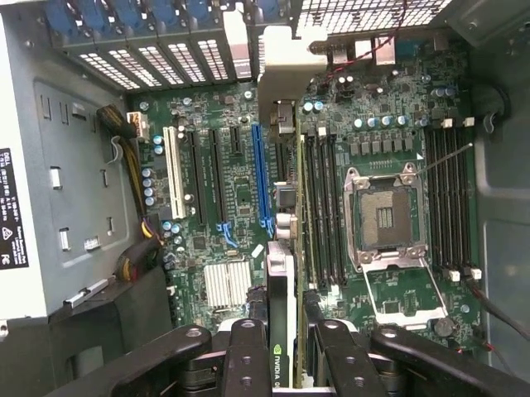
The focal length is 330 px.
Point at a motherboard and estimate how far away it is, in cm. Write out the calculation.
Position in the image: (376, 123)
Edge pixels: (154, 214), (474, 192)
Size in the image = sqrt((474 - 154)^2 + (214 - 192)^2) = 321 px
Real size ≈ 31.3 cm
Distance from the camera = focal length * real size / size in the image = 330 * 31.3 / 321 = 32.2 cm
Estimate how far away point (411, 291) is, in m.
0.323
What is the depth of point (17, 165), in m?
0.173
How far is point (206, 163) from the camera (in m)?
0.316
